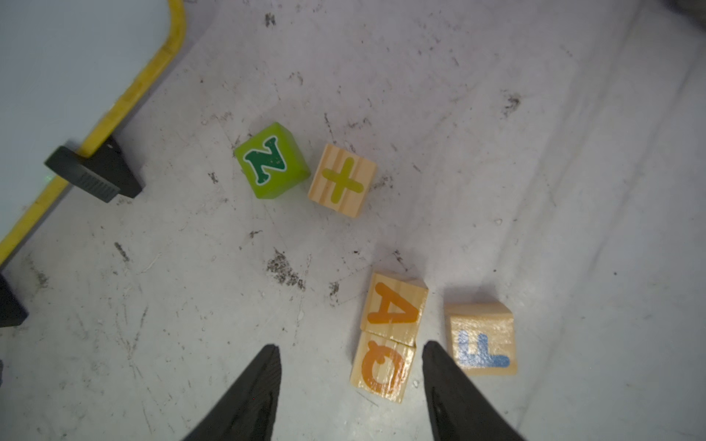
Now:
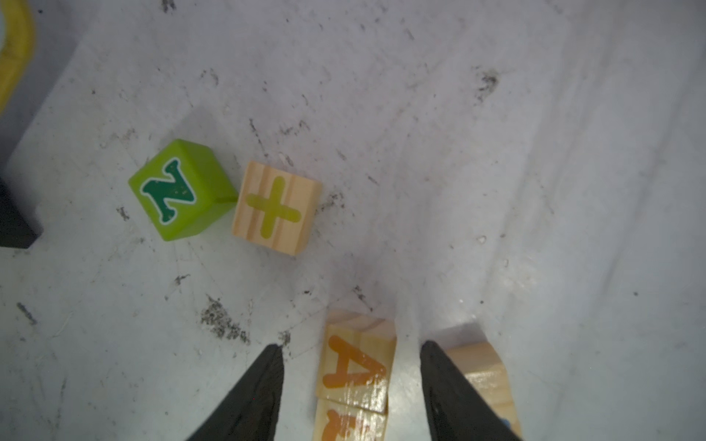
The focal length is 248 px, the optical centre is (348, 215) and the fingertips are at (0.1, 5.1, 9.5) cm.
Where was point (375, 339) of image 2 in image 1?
[411, 288]
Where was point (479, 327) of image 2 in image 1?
[491, 290]
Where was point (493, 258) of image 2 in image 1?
[506, 237]
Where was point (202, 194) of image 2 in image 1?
[291, 165]
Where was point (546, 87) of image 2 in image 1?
[557, 110]
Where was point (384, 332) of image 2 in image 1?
[418, 284]
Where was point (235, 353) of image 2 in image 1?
[292, 297]
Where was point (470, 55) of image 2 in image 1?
[500, 81]
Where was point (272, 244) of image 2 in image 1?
[338, 208]
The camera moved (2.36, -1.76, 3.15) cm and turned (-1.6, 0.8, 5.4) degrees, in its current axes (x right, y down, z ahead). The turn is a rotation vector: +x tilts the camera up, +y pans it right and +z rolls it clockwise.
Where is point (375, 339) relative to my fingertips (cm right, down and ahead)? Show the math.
Same point in image 1: (411, 288)
Lens distortion: small
With the camera's turn undone = (411, 288) rotated by (1.6, -0.8, -5.4) degrees = (413, 274)
Parallax in y = 274 − 339 = -65 px
Pixels from centre = 274 − 215 = 59 px
Depth = (focal length × move down − pixels from centre × move ahead) / parallax = (248 × (-1.76) − 59 × 3.15) / (-65) = (-436.48 − 185.85) / (-65) = -622.33 / (-65) = 9.6 cm
Right of the camera ≈ 1.0 cm
Down from the camera ≈ 4.5 cm
From the fingertips = (right, down, depth) − fingertips = (1.0, 4.5, 9.6) − (0.1, 5.1, 9.5) = (0.9, -0.6, 0.1) cm
If I closed now, would that point be between the fingertips? yes
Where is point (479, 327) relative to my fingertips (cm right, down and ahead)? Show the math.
Same point in image 1: (491, 290)
Lens distortion: small
With the camera's turn undone = (491, 290) rotated by (1.6, -0.8, -5.4) degrees = (491, 269)
Parallax in y = 269 − 327 = -58 px
Pixels from centre = 269 − 215 = 54 px
Depth = (focal length × move down − pixels from centre × move ahead) / parallax = (248 × (-1.76) − 54 × 3.15) / (-58) = (-436.48 − 170.1) / (-58) = -606.58 / (-58) = 10.5 cm
Right of the camera ≈ 5.6 cm
Down from the camera ≈ 4.4 cm
From the fingertips = (right, down, depth) − fingertips = (5.6, 4.4, 10.5) − (0.1, 5.1, 9.5) = (5.5, -0.7, 1.0) cm
If I closed now, would that point be between the fingertips? no
